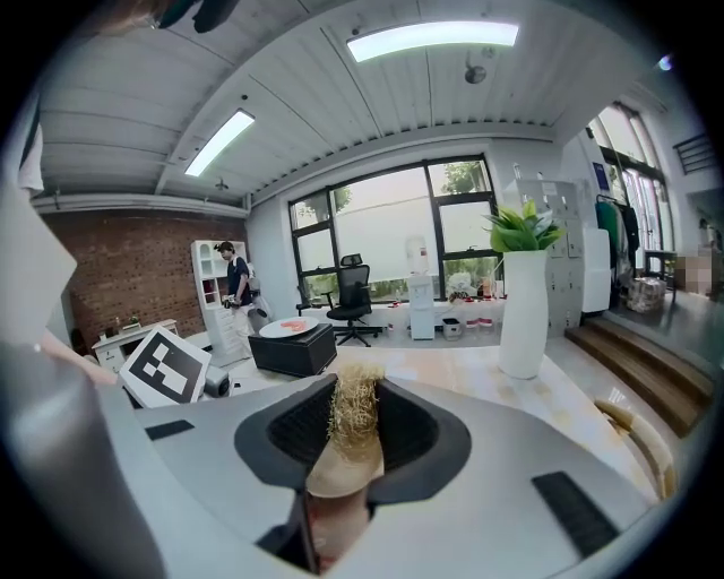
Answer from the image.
* **the spot at pixel (270,258) distance from viewpoint (centimeters):** 315
* **the spot at pixel (414,197) distance from viewpoint (centimeters):** 236
* **the spot at pixel (473,392) distance from viewpoint (centimeters):** 24
* **the spot at pixel (496,286) distance from viewpoint (centimeters):** 199
